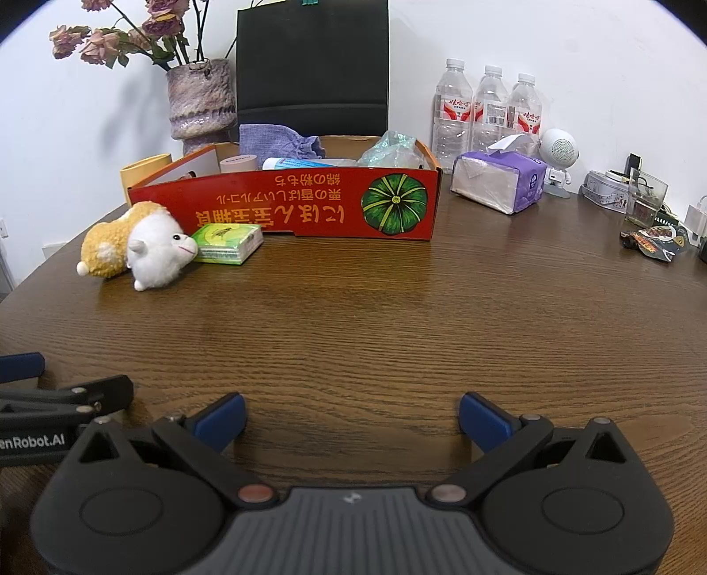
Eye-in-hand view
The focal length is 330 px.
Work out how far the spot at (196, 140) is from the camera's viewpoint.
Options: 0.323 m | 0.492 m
0.492 m
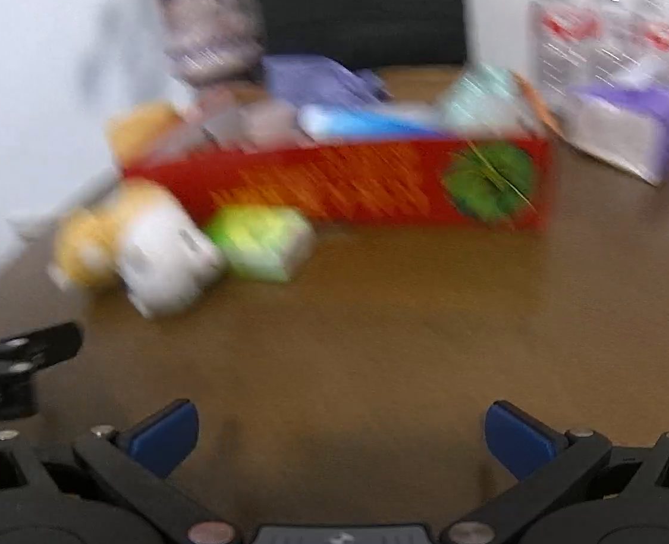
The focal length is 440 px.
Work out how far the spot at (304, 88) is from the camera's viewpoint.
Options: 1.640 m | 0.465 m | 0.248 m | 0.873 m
0.465 m
